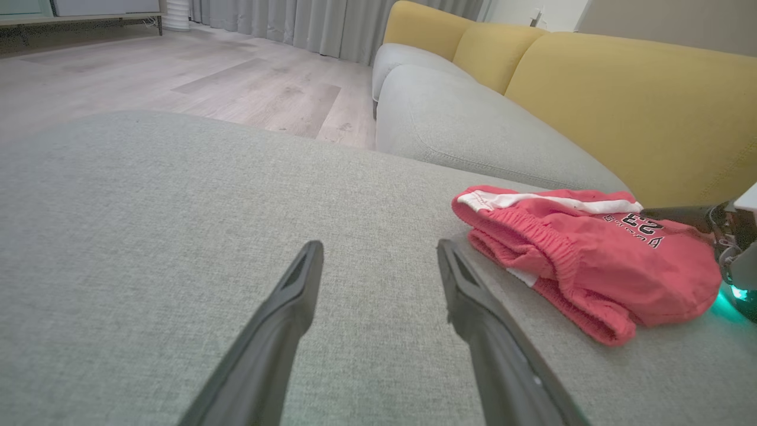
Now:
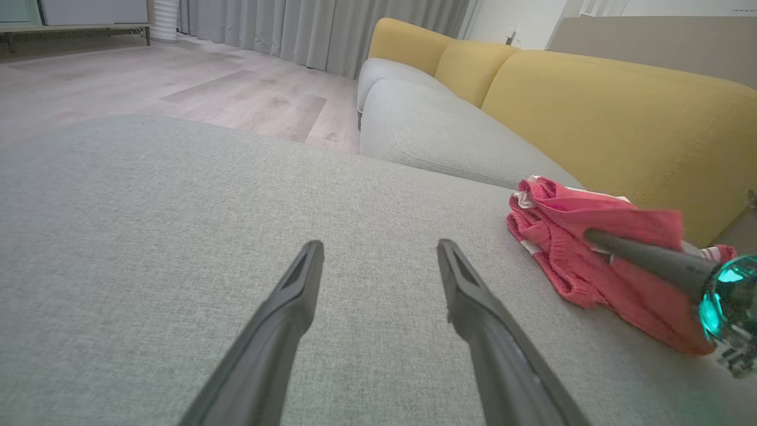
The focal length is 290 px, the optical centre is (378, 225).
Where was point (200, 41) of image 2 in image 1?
[212, 29]
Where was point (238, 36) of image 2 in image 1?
[251, 24]
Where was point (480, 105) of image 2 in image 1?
[504, 92]
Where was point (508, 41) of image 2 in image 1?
[533, 23]
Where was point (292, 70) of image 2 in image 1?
[305, 58]
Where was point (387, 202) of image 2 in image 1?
[419, 215]
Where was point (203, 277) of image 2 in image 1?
[190, 337]
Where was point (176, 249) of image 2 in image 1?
[158, 294]
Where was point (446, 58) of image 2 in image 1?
[465, 42]
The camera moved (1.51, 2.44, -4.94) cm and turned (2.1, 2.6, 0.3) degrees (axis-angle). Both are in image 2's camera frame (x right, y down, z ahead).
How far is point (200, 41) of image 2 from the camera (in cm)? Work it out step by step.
Match in image 1: (212, 29)
Lens distortion: small
With the camera's turn undone = (212, 29) rotated by (-2.1, -2.6, -0.3) degrees = (197, 40)
Disparity in x = 197 - 200 = -3 px, too small to triangulate
Depth by eye ≈ 284.2 cm
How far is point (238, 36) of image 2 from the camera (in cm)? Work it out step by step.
Match in image 1: (251, 24)
Lens distortion: small
With the camera's turn undone = (251, 24) rotated by (-2.1, -2.6, -0.3) degrees = (237, 36)
Disparity in x = 237 - 238 = -1 px, too small to triangulate
Depth by eye ≈ 304.3 cm
